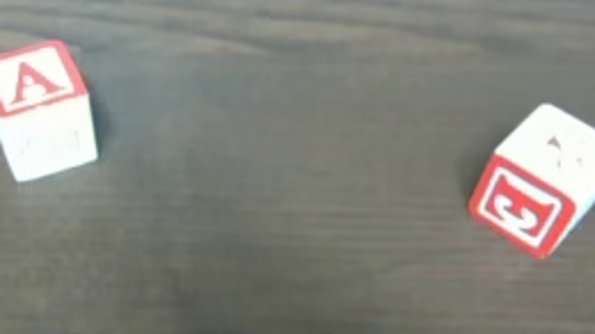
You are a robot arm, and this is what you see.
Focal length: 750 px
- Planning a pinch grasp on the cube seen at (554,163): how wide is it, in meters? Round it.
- 0.03 meters
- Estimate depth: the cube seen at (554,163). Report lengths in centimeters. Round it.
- 22 centimeters
